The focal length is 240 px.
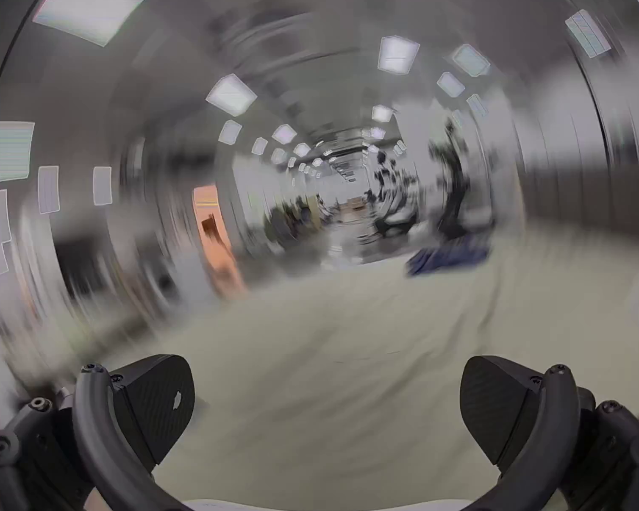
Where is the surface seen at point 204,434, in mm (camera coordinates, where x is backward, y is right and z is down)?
(-404, -258, 403)

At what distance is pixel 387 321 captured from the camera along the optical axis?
594 millimetres

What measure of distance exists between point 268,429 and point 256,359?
0.32 meters

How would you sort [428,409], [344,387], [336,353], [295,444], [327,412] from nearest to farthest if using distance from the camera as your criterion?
1. [428,409]
2. [295,444]
3. [327,412]
4. [344,387]
5. [336,353]

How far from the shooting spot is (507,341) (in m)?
0.32

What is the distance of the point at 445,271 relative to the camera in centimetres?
70.8

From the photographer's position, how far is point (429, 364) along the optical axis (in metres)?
0.38

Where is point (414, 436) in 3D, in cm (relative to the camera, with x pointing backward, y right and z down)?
(-25.4, 12.8, 25.0)

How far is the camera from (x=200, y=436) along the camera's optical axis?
40.1 centimetres

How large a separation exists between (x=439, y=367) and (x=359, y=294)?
1.612ft

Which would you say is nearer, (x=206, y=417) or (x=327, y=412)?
(x=327, y=412)

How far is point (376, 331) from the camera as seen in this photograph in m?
0.57

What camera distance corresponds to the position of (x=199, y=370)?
2.480ft

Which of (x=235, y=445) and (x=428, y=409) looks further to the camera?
(x=235, y=445)

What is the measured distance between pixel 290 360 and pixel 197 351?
0.61m

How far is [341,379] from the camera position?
1.471 feet

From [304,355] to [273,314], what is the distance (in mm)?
464

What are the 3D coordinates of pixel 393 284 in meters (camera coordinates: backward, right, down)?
(-0.799, 0.253, 0.099)

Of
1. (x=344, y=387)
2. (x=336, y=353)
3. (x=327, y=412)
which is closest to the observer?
(x=327, y=412)

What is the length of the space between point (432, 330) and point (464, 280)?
0.22m

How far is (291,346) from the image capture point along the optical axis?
2.237ft

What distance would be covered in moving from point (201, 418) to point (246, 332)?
0.48 meters
